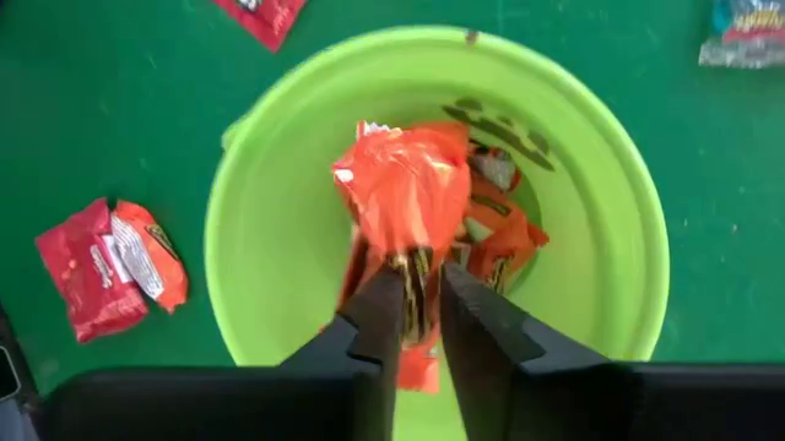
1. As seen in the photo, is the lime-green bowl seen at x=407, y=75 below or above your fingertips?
Above
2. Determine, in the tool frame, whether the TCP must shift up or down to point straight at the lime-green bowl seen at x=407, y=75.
Up
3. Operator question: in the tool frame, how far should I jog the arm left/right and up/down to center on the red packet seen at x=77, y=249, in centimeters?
Left 24.1 centimeters, then down 6.8 centimeters
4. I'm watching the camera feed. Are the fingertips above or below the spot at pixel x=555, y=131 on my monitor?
Below
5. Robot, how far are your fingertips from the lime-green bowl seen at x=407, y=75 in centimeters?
About 7.8 centimeters
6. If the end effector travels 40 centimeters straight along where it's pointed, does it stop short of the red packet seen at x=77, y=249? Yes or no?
No
